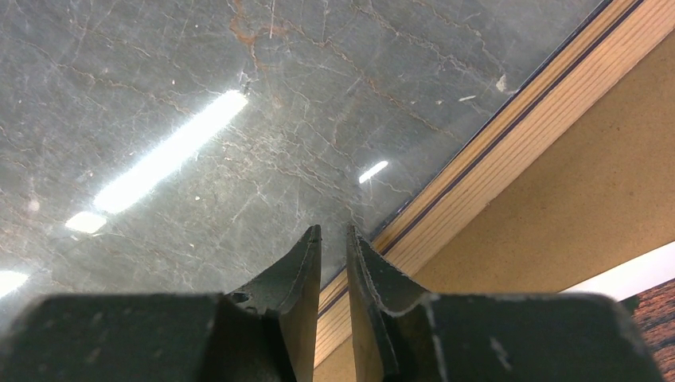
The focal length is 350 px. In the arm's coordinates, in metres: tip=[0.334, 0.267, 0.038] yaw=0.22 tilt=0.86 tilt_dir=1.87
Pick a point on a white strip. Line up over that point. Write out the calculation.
White strip: at (648, 270)
Spot straight below the gripper: (338, 224)
Offset right in the image ≈ 0.145 m
Offset up in the image ≈ -0.020 m
Image right, in the arm's axes = (cos(yaw), sin(yaw)) = (cos(0.22), sin(0.22)) = (0.976, 0.218)
Image up, in the arm's axes = (-sin(yaw), cos(yaw)) = (-0.218, 0.976)
Move = offset right × image right + offset up × image up = 0.145 × (0.976, 0.218) + (-0.020) × (-0.218, 0.976) = (0.146, 0.012) m
Goal = tip + move = (0.334, 0.267) + (0.146, 0.012) = (0.480, 0.279) m
Length of the move = √(0.146² + 0.012²) = 0.146 m
Lined up already (within 0.02 m)? 0.146 ≥ 0.02, so no
